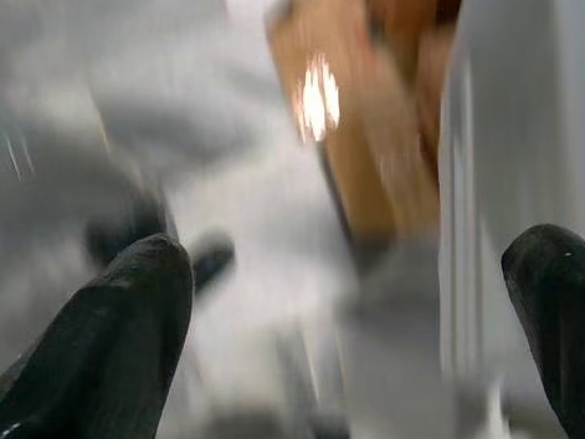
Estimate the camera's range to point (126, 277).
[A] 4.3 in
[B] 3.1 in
[B]
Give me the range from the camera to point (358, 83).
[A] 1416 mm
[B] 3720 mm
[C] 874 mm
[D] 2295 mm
[C]
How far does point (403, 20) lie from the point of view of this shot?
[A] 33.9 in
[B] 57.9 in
[A]
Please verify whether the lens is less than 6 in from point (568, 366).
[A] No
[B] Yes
[B]
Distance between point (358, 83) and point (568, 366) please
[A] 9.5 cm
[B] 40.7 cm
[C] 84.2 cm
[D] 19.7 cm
[C]
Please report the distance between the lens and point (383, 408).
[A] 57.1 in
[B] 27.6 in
[B]
